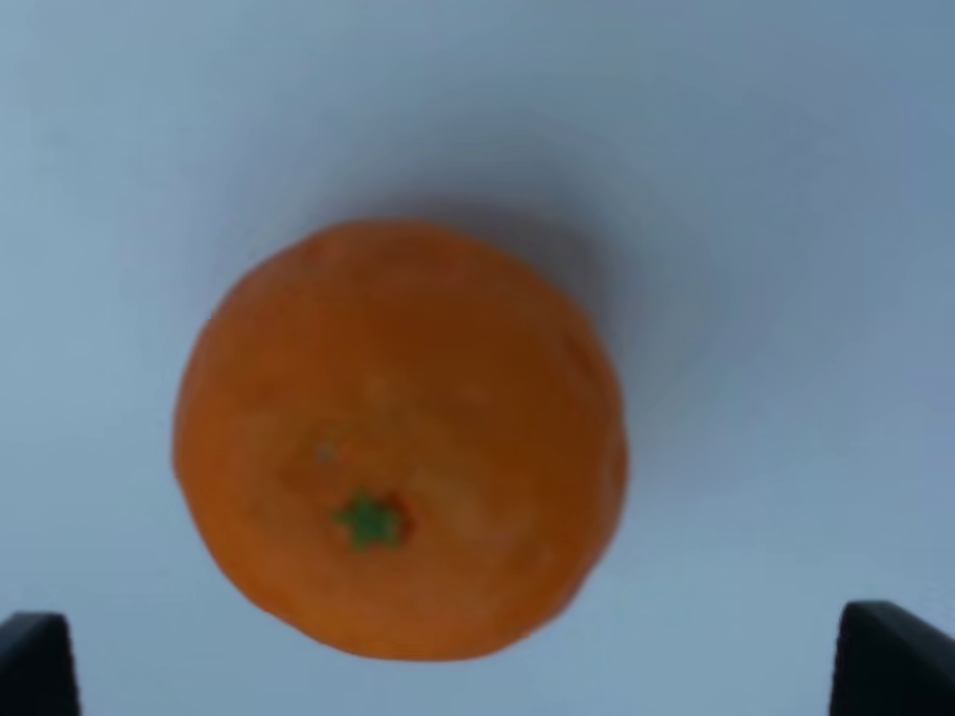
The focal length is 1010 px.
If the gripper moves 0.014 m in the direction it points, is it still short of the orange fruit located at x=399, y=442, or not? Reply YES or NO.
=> YES
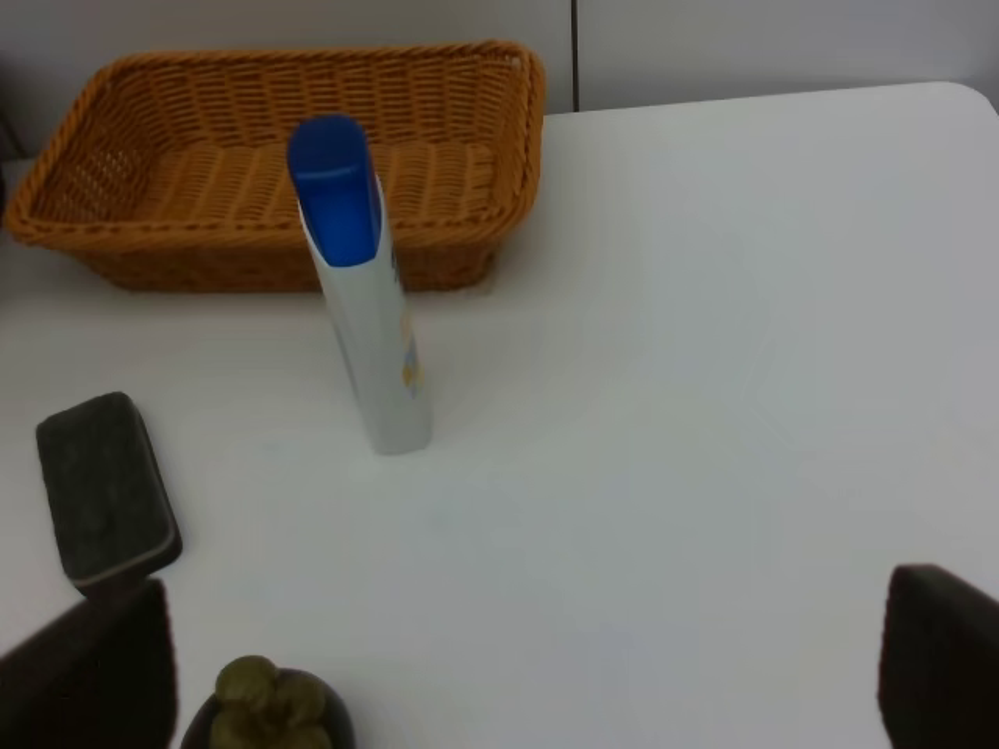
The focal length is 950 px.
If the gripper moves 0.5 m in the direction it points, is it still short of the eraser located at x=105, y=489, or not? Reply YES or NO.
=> NO
